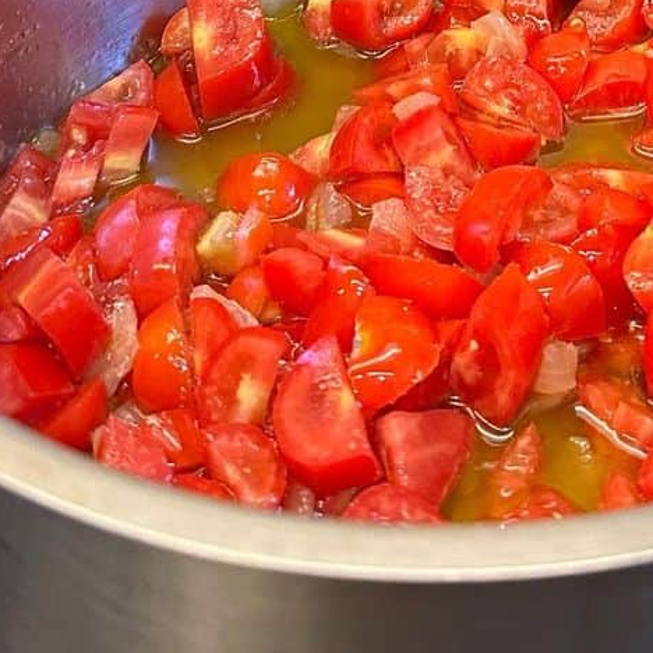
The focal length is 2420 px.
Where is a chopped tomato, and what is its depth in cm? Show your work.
Position in the image: (323, 422)
Edges: (304, 349), (339, 490)
Size in the image = √((339 - 304)² + (490 - 349)²) = 145 px
Real size ≈ 2.4 cm
Distance = focal length × real size / size in the image = 2420 × 2.4 / 145 = 40.1 cm
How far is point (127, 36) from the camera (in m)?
0.504
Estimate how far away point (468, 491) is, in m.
0.420
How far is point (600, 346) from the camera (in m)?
0.444
